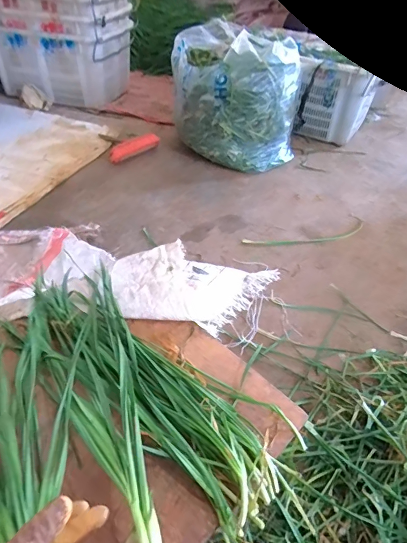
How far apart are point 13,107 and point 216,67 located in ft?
4.239

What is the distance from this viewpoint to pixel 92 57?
6.826 feet

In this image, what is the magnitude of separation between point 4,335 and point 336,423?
2.238 feet

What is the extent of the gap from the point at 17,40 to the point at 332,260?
2.062 meters

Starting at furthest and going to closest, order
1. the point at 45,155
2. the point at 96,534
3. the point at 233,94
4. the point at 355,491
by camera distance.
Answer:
the point at 45,155 > the point at 233,94 > the point at 355,491 > the point at 96,534

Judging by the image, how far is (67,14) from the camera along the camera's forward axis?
2.013 m

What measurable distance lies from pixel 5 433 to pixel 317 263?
3.556ft

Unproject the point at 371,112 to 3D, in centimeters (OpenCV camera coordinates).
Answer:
(100.2, -95.0, 238.1)

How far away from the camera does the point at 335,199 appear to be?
1.591 metres

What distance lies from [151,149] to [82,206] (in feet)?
1.614

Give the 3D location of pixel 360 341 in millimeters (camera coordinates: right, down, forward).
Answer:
(411, 183, 1044)

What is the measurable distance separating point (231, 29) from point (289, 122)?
0.556 metres

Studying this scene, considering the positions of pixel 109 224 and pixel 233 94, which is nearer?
pixel 109 224

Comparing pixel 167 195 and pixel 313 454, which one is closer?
pixel 313 454

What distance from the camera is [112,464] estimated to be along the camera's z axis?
361mm

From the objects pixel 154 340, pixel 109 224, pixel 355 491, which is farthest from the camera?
pixel 109 224

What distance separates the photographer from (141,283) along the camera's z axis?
2.171 ft

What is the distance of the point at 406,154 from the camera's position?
1.968 m

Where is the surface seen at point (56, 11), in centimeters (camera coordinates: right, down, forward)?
(-74.1, -131.2, 201.2)

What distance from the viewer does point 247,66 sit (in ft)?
4.942

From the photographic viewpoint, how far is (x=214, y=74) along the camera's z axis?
1.517 metres

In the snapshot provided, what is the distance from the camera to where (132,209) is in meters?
1.499

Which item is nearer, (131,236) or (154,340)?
(154,340)
